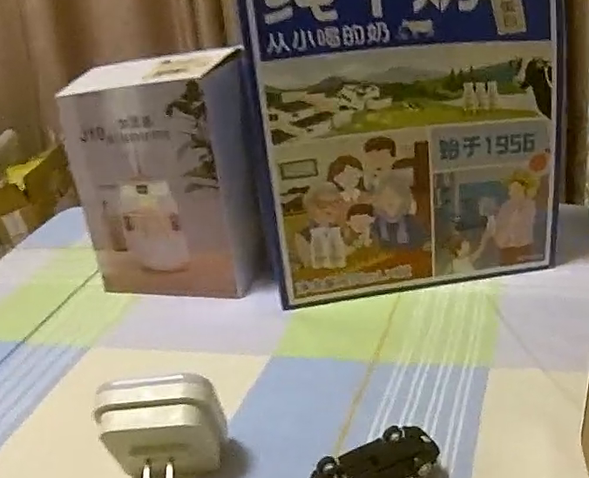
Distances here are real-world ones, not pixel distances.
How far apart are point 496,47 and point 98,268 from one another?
363 millimetres

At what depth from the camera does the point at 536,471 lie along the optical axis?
1.003ft

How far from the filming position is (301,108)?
429 millimetres

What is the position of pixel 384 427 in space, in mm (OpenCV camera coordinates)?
(51, 105, 354)

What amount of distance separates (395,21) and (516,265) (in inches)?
8.35

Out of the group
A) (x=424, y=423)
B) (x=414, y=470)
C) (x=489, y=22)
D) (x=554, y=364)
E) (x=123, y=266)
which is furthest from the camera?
(x=123, y=266)

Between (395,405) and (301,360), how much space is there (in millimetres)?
78

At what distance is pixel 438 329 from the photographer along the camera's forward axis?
439 mm

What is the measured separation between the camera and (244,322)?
478mm

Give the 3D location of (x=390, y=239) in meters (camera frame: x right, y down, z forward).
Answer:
(0.070, 0.000, 0.474)

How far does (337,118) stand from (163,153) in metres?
0.131

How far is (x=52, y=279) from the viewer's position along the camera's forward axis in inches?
23.50

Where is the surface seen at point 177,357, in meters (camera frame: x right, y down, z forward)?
(-0.082, 0.082, 0.449)

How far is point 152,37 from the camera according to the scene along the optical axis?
5.054ft

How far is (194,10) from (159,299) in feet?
3.554

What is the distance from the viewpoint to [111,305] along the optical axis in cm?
53.1

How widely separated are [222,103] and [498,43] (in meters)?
0.199

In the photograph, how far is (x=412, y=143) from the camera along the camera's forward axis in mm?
447

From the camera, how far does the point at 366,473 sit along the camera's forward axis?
298 millimetres

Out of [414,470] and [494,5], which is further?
[494,5]

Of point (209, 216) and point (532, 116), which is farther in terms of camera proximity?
point (209, 216)

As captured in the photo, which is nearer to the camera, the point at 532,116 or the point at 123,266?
the point at 532,116

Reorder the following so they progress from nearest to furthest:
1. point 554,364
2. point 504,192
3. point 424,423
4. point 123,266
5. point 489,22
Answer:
point 424,423, point 554,364, point 489,22, point 504,192, point 123,266
